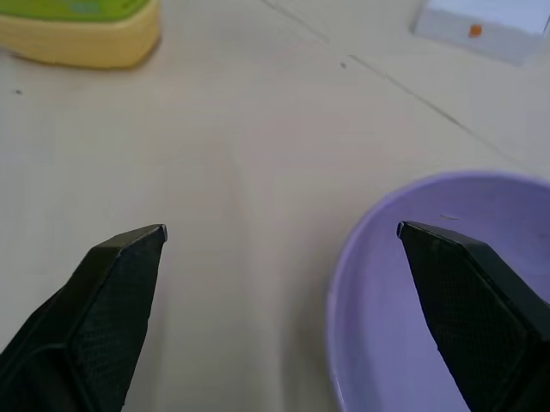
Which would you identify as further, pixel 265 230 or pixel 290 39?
pixel 290 39

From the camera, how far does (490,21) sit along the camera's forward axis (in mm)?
270

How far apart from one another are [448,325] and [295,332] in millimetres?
79

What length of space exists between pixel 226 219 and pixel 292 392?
8.7 cm

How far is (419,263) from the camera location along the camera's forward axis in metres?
0.09

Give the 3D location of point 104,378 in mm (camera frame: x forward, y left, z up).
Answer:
(64, 32, -33)

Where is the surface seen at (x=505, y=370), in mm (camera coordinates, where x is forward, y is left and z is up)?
(61, -43, -30)

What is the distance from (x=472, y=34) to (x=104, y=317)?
337 mm

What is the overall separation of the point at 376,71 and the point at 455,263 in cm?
23.5

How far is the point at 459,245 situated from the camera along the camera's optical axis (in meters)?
0.07

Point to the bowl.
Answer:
(382, 300)

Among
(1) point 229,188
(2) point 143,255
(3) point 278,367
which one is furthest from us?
(1) point 229,188

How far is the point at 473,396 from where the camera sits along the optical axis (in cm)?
6.8

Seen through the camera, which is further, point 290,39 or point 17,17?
point 290,39

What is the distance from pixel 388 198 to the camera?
125mm

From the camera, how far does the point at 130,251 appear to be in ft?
0.25

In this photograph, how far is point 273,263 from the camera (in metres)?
0.17

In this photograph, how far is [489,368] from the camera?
0.06m
